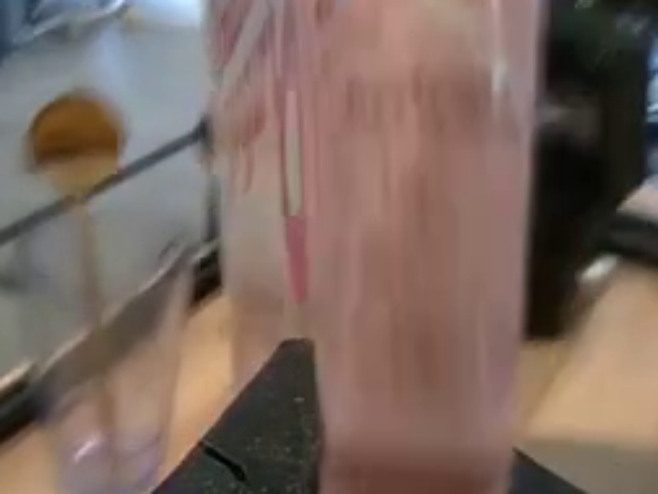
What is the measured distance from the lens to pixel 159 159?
2927 mm

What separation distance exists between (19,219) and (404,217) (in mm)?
2578

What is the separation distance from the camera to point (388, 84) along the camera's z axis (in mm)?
66

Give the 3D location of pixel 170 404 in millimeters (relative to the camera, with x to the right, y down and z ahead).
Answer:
(-84, 83, 439)

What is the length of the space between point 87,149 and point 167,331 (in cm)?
10.0

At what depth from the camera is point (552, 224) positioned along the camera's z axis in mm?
593

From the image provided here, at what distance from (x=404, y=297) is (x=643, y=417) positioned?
553mm

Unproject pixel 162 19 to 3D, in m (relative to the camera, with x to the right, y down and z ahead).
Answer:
(-0.909, -1.235, 4.492)

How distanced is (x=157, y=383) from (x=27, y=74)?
3.489 m

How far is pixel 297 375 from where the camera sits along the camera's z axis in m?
0.094

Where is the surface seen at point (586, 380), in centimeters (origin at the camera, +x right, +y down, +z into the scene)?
(17.5, 9.2, 59.9)

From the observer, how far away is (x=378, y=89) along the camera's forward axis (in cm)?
6.6

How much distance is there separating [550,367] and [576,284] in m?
0.067

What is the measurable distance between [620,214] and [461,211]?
0.779 metres

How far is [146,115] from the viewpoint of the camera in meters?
3.283

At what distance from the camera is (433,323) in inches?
2.59

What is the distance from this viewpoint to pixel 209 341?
590 millimetres

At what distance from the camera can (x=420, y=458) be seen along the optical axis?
6.6 centimetres
